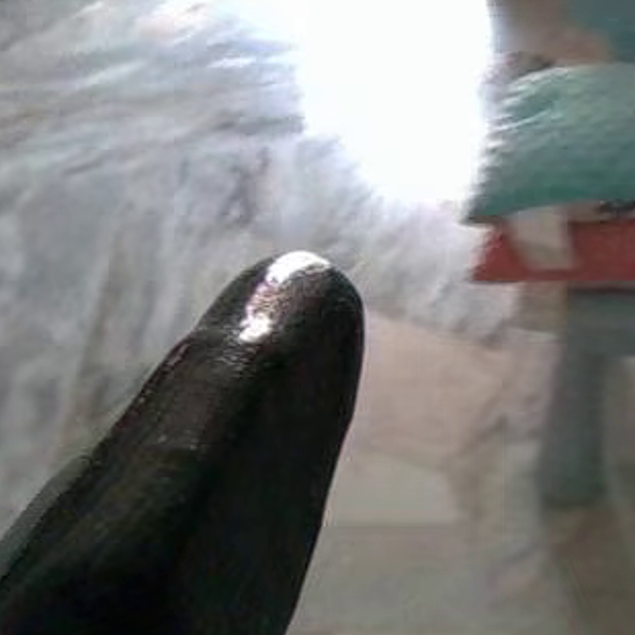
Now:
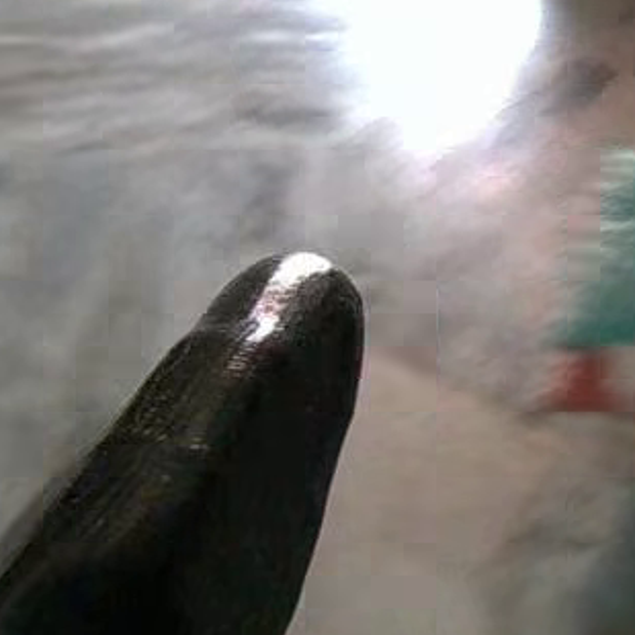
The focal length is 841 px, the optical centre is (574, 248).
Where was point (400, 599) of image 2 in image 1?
[381, 489]
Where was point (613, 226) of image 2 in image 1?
[508, 126]
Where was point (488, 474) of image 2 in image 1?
[452, 387]
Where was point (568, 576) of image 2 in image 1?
[526, 458]
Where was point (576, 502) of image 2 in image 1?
[531, 402]
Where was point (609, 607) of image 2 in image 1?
[558, 469]
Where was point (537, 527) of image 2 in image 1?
[497, 424]
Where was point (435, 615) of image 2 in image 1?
[411, 499]
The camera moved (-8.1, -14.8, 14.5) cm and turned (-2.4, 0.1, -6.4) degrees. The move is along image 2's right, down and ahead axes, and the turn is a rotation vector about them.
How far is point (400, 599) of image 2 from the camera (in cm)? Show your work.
Match in image 1: (381, 489)
Lens distortion: small
With the camera's turn undone = (381, 489) rotated by (2.4, -0.1, 6.4) degrees = (358, 429)
Parallax in y = 429 − 599 = -170 px
Pixels from centre = 429 − 248 = 181 px
Depth = (focal length × move down − pixels from centre × move ahead) ÷ parallax = (841 × (-14.8) − 181 × 14.5) ÷ (-170) = (-12446.8 − 2624.5) ÷ (-170) = -15071.3 ÷ (-170) = 88.7 cm
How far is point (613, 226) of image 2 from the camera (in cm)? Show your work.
Match in image 1: (508, 126)
Lens distortion: small
With the camera's turn undone = (508, 126) rotated by (2.4, -0.1, 6.4) degrees = (522, 83)
Parallax in y = 83 − 226 = -143 px
Pixels from centre = 83 − 248 = -165 px
Depth = (focal length × move down − pixels from centre × move ahead) ÷ parallax = (841 × (-14.8) − (-165) × 14.5) ÷ (-143) = (-12446.8 − (-2392.5)) ÷ (-143) = -10054.3 ÷ (-143) = 70.3 cm
